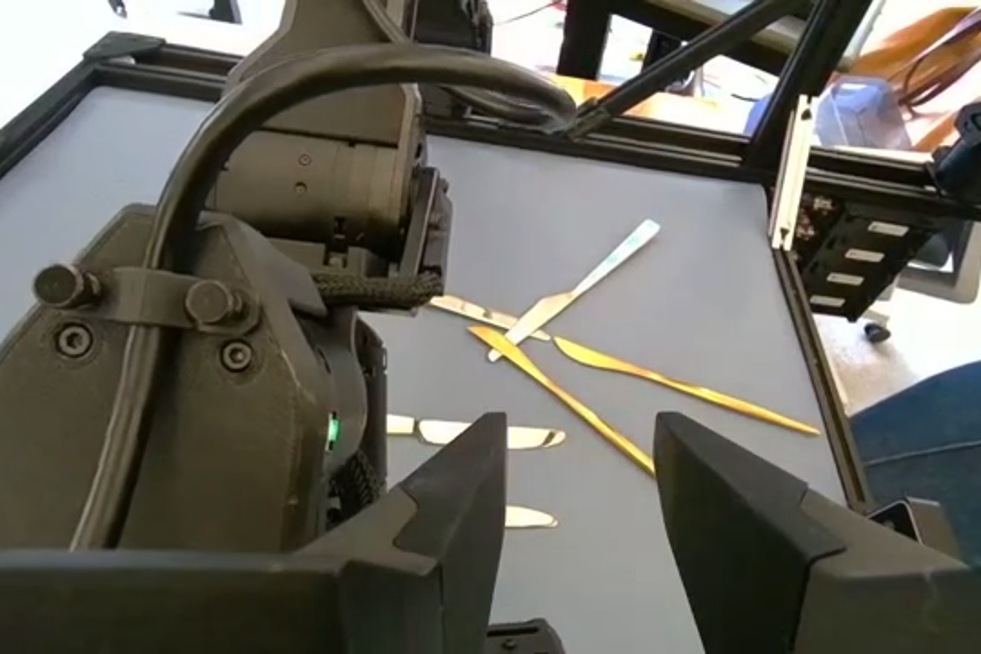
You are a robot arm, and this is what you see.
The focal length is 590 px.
In this picture, the gold utensil at (485, 333) is left of the gripper or right?
=> left
Measure the gap from the fingertips to the slim gold knife at (545, 309). In centimetres, please.
=> 39.1cm
How far away from the viewer does the gold utensil at (485, 333) sit? In centimetres, please.
=> 47.5cm
